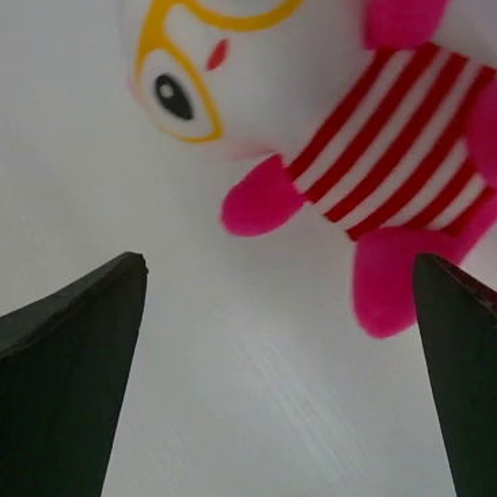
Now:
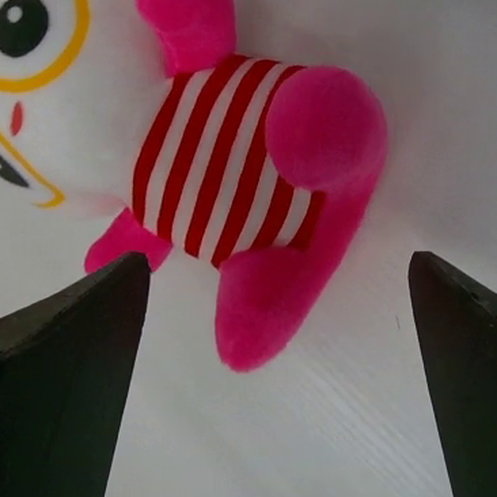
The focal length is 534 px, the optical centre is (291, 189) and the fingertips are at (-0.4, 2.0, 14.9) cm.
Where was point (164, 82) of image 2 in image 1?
[365, 52]
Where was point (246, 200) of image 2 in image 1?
[419, 182]
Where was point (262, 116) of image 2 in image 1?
[463, 108]
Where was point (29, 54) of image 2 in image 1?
out of view
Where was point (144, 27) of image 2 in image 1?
out of view
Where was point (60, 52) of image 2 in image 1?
[280, 1]
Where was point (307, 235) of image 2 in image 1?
[462, 224]
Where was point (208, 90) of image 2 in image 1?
[408, 70]
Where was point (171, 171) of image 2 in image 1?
[355, 139]
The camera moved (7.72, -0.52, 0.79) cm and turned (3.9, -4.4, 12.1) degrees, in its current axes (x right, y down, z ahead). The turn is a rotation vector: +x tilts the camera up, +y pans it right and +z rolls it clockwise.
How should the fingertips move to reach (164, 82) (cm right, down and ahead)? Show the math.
Match in image 1: (365, 52)
Lens distortion: small
Without the rotation = (365, 52) rotated by (-3.9, 4.4, -12.1) degrees = (379, 72)
Disparity in x = 379 − 164 = 215 px
Pixels from centre = 379 − 291 = 88 px
Depth = (focal length × move right − pixels from centre × move ahead) / disparity = (534 × 7.72 − 88 × 0.79) / 215 = (4122.48 − 69.52) / 215 = 4052.96 / 215 = 18.9 cm
Right of the camera = (x − centre x) × depth / focal length = (164 − 291) × 18.9 / 534 = -4.5 cm
Down from the camera = (y − centre y) × depth / focal length = (82 − 189) × 18.9 / 534 = -3.8 cm
From the fingertips = (right, down, depth) − fingertips = (-4.5, -3.8, 18.9) − (-0.4, 2.0, 14.9) = (-4.1, -5.8, 4.0) cm
Between the fingers? no
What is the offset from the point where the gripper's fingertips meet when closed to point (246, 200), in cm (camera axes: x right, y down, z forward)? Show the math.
Match in image 1: (419, 182)
Lens distortion: small
Without the rotation = (419, 182) rotated by (-3.9, 4.4, -12.1) degrees = (462, 187)
Disparity in x = 462 − 246 = 216 px
Pixels from centre = 462 − 291 = 171 px
Depth = (focal length × move right − pixels from centre × move ahead) / disparity = (534 × 7.72 − 171 × 0.79) / 216 = (4122.48 − 135.09) / 216 = 3987.39 / 216 = 18.5 cm
Right of the camera = (x − centre x) × depth / focal length = (246 − 291) × 18.5 / 534 = -1.6 cm
Down from the camera = (y − centre y) × depth / focal length = (200 − 189) × 18.5 / 534 = 0.4 cm
From the fingertips = (right, down, depth) − fingertips = (-1.6, 0.4, 18.5) − (-0.4, 2.0, 14.9) = (-1.2, -1.6, 3.6) cm
Between the fingers? no
